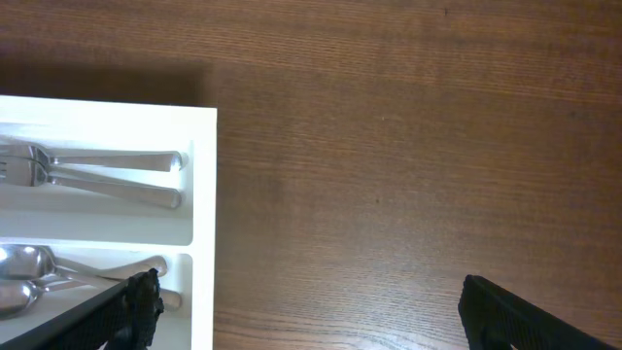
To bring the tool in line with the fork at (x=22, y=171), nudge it left.
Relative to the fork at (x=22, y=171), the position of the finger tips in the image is lower.
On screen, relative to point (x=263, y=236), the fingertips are lower.
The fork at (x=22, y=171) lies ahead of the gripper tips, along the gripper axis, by 0.201 m.
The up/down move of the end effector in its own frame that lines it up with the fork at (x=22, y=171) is 0.052 m down.
